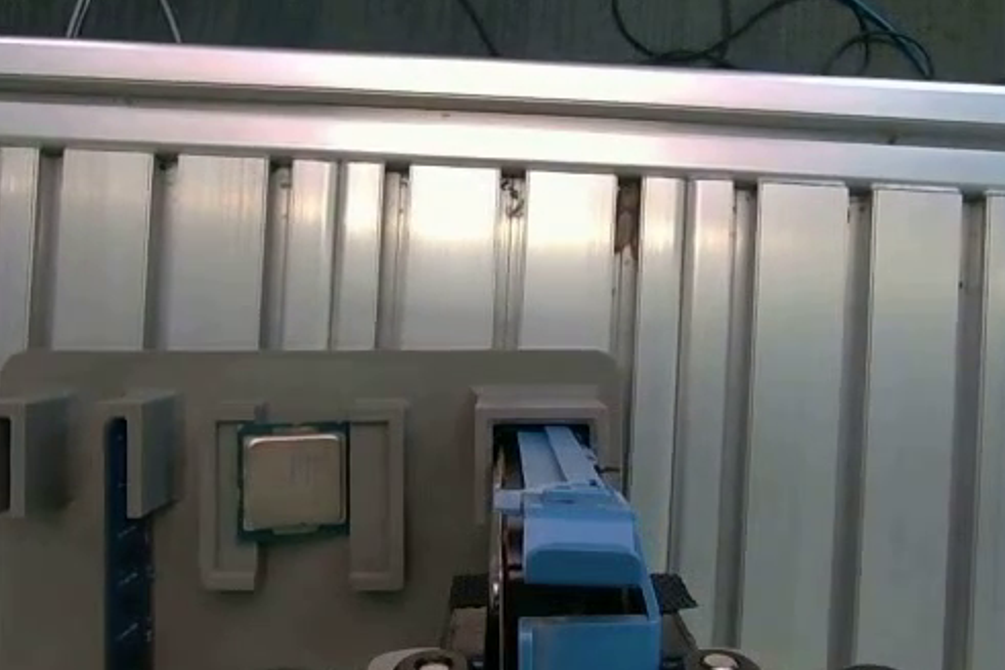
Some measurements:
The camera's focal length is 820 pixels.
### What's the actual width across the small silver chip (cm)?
About 3.2 cm.

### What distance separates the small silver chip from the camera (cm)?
About 25.9 cm.

